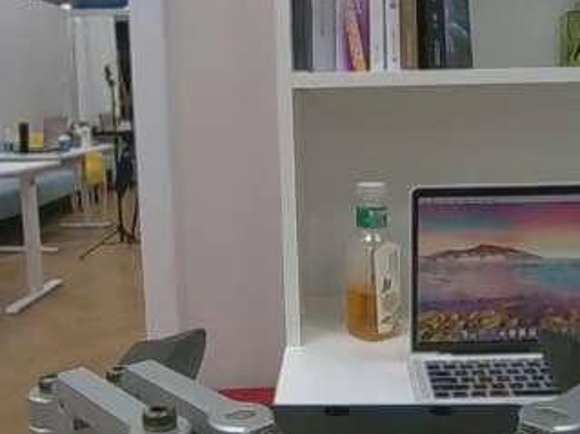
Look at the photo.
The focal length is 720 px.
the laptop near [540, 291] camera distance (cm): 81.2
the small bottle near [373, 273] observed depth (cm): 91.2
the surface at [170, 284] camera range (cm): 117.2
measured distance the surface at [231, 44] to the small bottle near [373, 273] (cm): 44.0
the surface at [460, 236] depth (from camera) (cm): 80.0
